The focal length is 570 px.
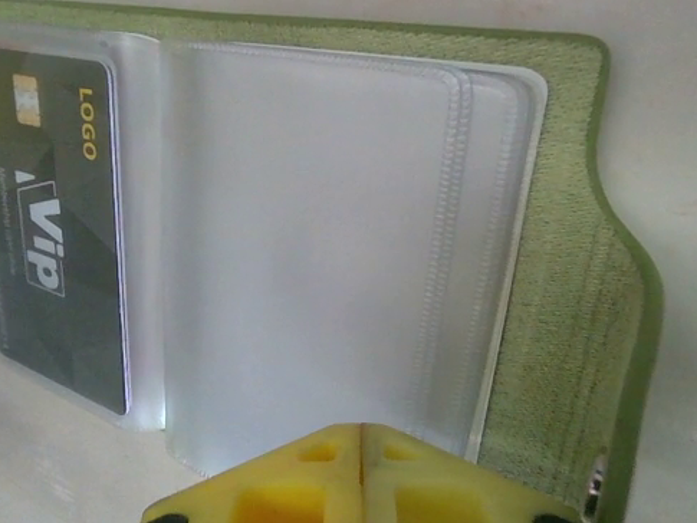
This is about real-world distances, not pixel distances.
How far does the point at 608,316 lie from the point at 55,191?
0.120m

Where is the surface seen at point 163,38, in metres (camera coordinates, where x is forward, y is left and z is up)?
(0.113, 0.038, 0.045)

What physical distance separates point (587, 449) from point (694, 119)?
56mm

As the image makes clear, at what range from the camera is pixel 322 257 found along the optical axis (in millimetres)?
114

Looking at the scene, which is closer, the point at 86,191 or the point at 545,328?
the point at 545,328

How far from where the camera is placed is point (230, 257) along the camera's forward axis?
0.397ft

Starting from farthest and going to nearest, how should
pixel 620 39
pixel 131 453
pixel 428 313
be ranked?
pixel 131 453 → pixel 428 313 → pixel 620 39

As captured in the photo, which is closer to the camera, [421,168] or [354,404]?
[421,168]

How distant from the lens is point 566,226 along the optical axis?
0.091 m

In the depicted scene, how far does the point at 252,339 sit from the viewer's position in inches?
5.01

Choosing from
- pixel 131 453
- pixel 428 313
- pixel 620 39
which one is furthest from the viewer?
pixel 131 453

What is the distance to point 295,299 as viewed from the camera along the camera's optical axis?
0.120 meters

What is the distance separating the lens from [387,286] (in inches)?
4.34

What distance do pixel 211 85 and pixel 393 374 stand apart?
6.8 cm

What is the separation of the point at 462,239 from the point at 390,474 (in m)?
0.044

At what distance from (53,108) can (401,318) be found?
8.9 cm

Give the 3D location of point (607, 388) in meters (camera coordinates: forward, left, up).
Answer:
(0.093, -0.043, -0.021)

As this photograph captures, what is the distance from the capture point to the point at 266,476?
0.073m

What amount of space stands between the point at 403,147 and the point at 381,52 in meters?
0.017

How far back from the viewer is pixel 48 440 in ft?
0.628

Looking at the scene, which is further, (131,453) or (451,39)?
(131,453)

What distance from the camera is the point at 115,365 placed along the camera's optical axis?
13.9 cm

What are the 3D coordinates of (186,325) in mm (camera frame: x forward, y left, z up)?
(131, 38, -15)
